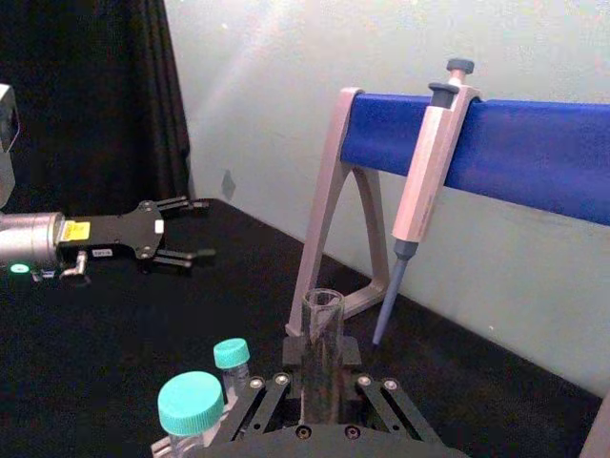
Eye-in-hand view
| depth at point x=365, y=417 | 13.2 centimeters |
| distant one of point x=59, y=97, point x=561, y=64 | point x=59, y=97 |
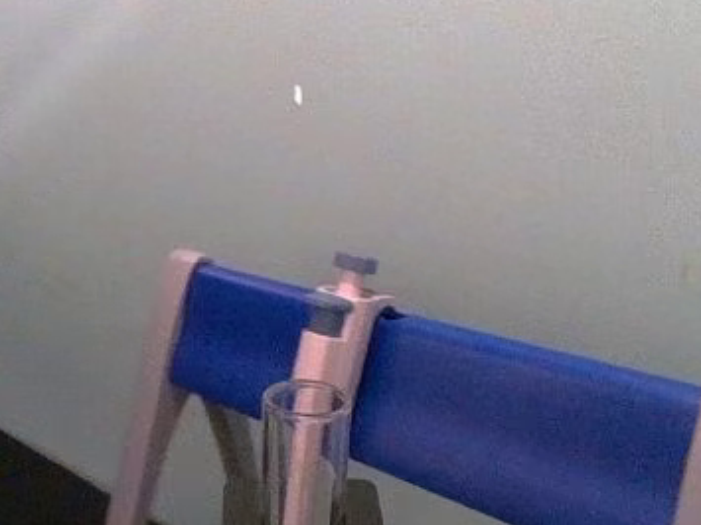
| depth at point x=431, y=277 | 45.7 centimeters |
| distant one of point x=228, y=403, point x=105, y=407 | point x=105, y=407 |
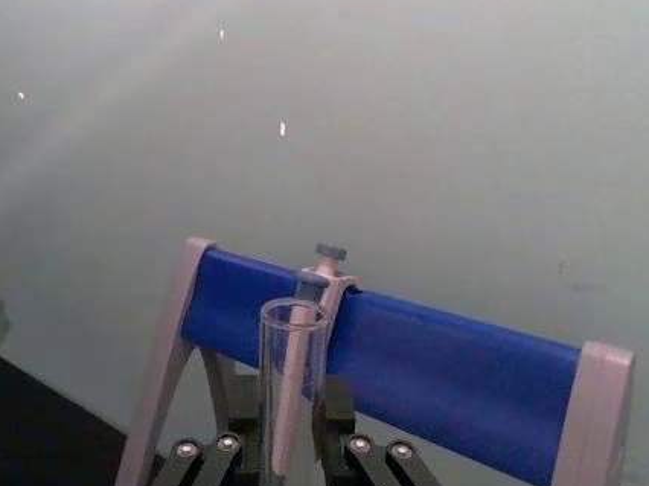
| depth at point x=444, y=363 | 33.5 centimeters |
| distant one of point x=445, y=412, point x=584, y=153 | point x=584, y=153 |
